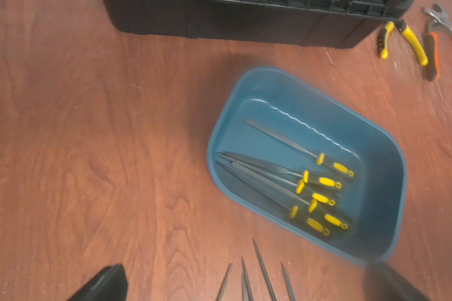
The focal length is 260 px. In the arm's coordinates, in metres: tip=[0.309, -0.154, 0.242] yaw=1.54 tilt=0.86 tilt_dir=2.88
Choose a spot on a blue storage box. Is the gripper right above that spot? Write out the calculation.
Blue storage box: pixel (269, 97)
Where the gripper would land: (197, 240)
Gap right in the picture ≈ 0.089 m
Gap up in the picture ≈ 0.178 m
Picture right, in the arm's axes = (cos(yaw), sin(yaw)) = (cos(1.54), sin(1.54)) = (0.031, 1.000)
Picture up, in the arm's axes = (-sin(yaw), cos(yaw)) = (-1.000, 0.031)
Move = gap right × picture right + gap up × picture up = 0.089 × (0.031, 1.000) + 0.178 × (-1.000, 0.031) = (-0.175, 0.095) m
Goal = tip + move = (0.309, -0.154) + (-0.175, 0.095) = (0.134, -0.059) m
Length of the move = √((-0.175)² + 0.095²) = 0.199 m
Lined up (within 0.02 m)? 0.199 ≥ 0.02, so no
